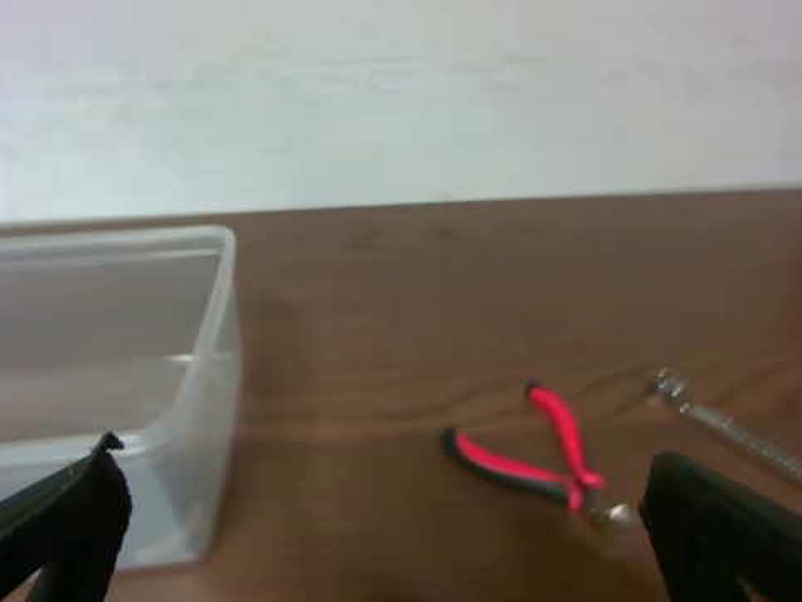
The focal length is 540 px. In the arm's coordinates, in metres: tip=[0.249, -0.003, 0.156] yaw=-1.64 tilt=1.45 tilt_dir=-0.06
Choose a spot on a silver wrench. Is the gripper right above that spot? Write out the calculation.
Silver wrench: pixel (792, 467)
Spot straight below the gripper: below the image
Error right in the image: about 0.216 m
Error up in the image: about 0.144 m
Image right, in the arm's axes = (cos(yaw), sin(yaw)) = (cos(-1.64), sin(-1.64)) = (-0.069, -0.998)
Image up, in the arm's axes = (-sin(yaw), cos(yaw)) = (0.998, -0.069)
Move = error right * image right + error up * image up = 0.216 * (-0.069, -0.998) + 0.144 * (0.998, -0.069) = (0.129, -0.226) m
Target = tip + move = (0.249, -0.003) + (0.129, -0.226) = (0.378, -0.229) m
Length of the move = sqrt(0.129^2 + (-0.226)^2) = 0.260 m
Lined up (within 0.02 m)? 0.260 >= 0.02, so no
